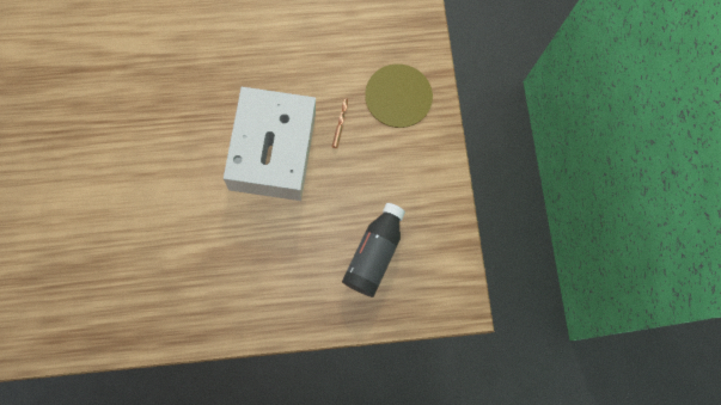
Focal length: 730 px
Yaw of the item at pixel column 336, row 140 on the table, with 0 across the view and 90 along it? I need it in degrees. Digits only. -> 77
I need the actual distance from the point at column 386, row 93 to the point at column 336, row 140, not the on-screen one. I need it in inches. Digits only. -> 4
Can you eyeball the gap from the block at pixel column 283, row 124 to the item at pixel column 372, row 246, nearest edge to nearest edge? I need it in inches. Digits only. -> 4
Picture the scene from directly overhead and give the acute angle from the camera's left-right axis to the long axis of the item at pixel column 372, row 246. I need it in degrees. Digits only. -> 65
